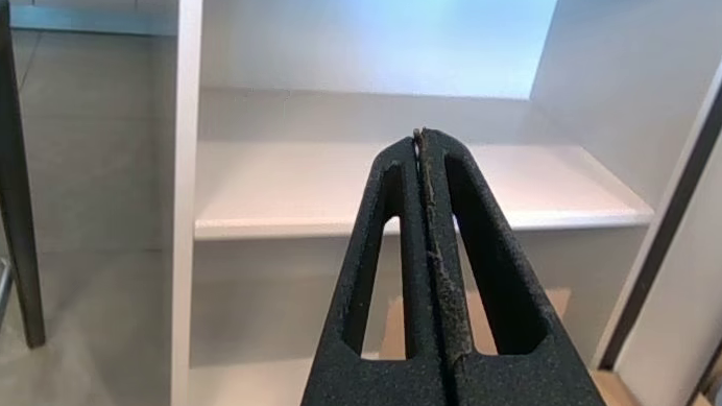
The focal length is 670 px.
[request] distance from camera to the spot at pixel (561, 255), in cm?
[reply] 102.9 centimeters from the camera.
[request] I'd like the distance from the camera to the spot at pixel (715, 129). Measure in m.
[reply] About 0.777 meters.
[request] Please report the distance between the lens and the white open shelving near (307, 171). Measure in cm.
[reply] It's 78.0 centimeters away.
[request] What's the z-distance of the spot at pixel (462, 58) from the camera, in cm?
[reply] The spot at pixel (462, 58) sits about 102.4 centimeters away.
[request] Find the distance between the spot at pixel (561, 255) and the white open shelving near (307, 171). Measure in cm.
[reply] They're about 45.9 centimeters apart.
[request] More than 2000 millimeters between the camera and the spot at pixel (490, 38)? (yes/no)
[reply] No
